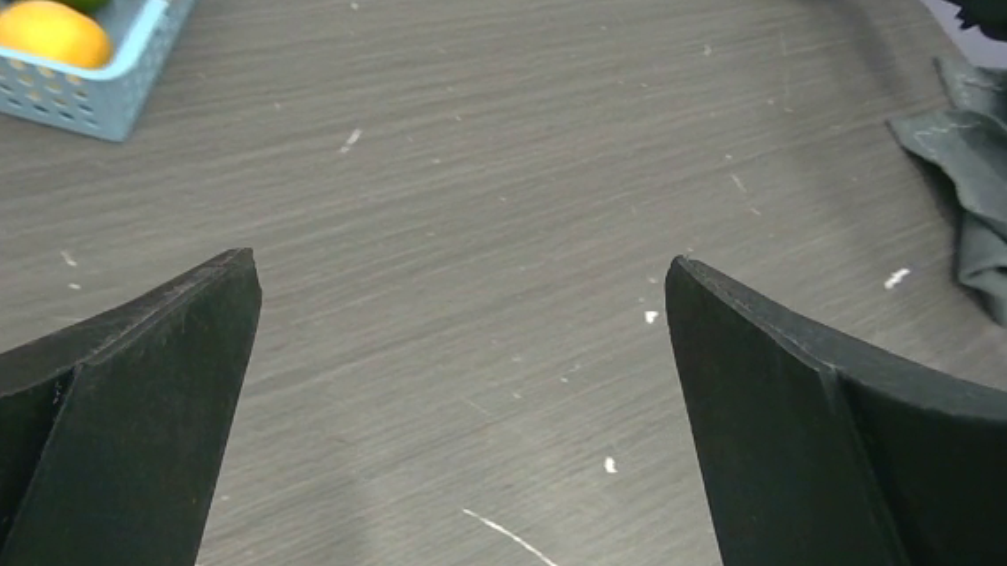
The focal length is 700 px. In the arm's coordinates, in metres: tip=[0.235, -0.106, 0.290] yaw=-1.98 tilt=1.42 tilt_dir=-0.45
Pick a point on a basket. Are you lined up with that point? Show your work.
Basket: at (82, 96)
Going straight down, the gripper lands at: (329, 463)
Offset right in the image ≈ -0.162 m
Offset up in the image ≈ 0.177 m
Image right, in the arm's axes = (cos(yaw), sin(yaw)) = (cos(-1.98), sin(-1.98)) = (-0.398, -0.917)
Image up, in the arm's axes = (-sin(yaw), cos(yaw)) = (0.917, -0.398)
Move = offset right × image right + offset up × image up = -0.162 × (-0.398, -0.917) + 0.177 × (0.917, -0.398) = (0.227, 0.078) m
Goal = tip + move = (0.235, -0.106) + (0.227, 0.078) = (0.462, -0.028) m
Length of the move = √(0.227² + 0.078²) = 0.240 m
Lined up (within 0.02 m)? 0.240 ≥ 0.02, so no
